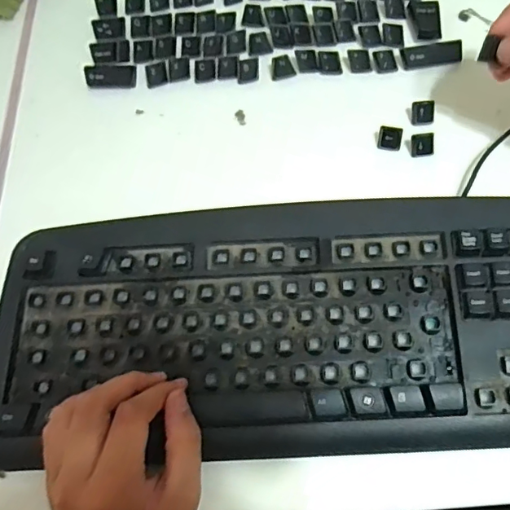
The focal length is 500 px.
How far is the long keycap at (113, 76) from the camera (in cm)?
41.3
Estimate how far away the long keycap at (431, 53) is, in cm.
41.4
